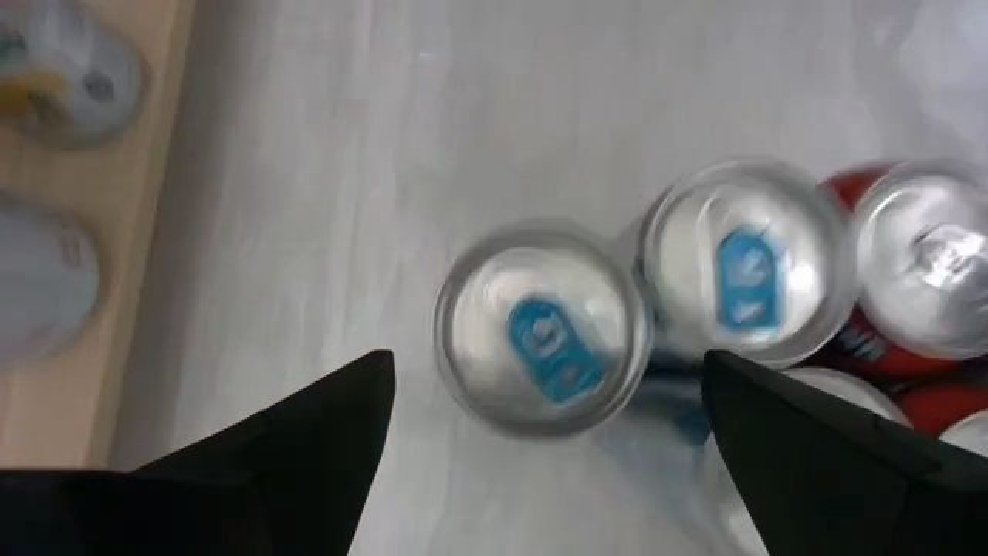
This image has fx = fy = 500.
Say someone nudges the plain silver can at (50, 269) straight toward the middle of the picture. Would it slide right or left?
=> right
If the image were mistakenly rotated 180 degrees, which side of centre would the plain silver can at (50, 269) land on, left or right?
=> right
Seen from the wrist camera, if the gripper carried a box over to the red-sided can at (914, 331), which way would the gripper move, left or right?
=> right
